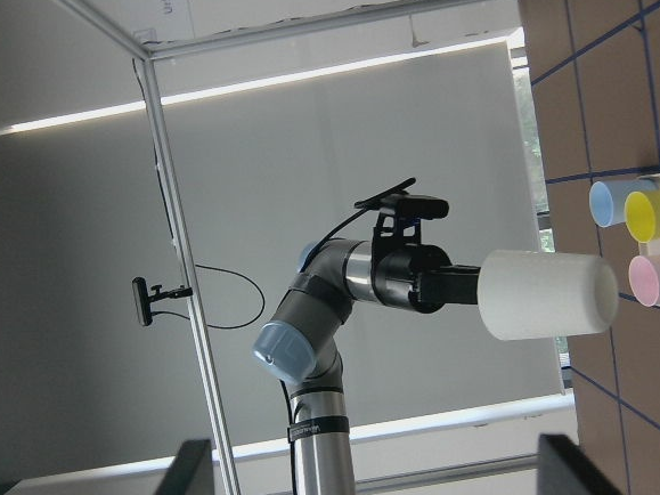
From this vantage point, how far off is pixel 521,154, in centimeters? 244.2 centimeters.
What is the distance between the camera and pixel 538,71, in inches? 48.2 inches.
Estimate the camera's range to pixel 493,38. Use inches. 94.6 inches.
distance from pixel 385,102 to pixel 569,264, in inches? 84.2 inches.
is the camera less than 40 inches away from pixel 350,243 Yes.
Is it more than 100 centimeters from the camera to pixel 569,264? No.
